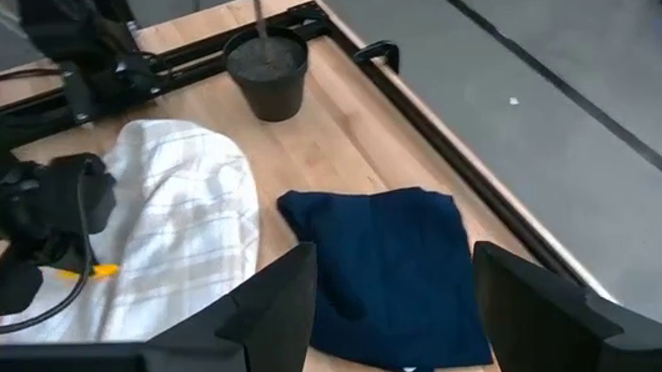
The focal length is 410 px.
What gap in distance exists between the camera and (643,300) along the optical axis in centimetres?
129.8

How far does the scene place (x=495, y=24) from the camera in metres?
2.19

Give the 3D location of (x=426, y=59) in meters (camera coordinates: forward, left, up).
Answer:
(2.036, -0.489, 0.645)

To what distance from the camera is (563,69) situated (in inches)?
77.47

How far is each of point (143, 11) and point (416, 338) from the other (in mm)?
2332

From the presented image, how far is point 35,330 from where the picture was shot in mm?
454

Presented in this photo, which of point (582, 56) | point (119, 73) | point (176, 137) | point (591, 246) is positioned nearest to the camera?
point (176, 137)

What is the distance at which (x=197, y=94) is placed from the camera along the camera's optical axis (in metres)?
0.67

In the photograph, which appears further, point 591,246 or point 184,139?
point 591,246

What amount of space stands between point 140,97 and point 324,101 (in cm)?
28.3

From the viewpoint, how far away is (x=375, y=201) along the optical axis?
0.54 m

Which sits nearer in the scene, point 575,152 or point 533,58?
point 575,152

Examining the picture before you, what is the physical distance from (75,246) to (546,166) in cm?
168.1

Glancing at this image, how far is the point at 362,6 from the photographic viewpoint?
7.568 ft

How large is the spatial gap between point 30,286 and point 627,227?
5.800 feet

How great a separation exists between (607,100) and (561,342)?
7.313ft

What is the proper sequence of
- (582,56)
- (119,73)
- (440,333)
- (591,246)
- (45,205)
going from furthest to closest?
(582,56), (591,246), (119,73), (440,333), (45,205)

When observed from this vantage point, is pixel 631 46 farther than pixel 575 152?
Yes

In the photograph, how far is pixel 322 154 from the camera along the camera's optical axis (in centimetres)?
59.3

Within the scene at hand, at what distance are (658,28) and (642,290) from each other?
1.68 metres

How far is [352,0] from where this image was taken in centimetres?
234.9

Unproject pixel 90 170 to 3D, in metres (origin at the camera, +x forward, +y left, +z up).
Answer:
(0.411, 0.234, 0.015)

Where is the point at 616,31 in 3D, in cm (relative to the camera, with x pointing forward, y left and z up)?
(213.4, -159.0, 86.0)
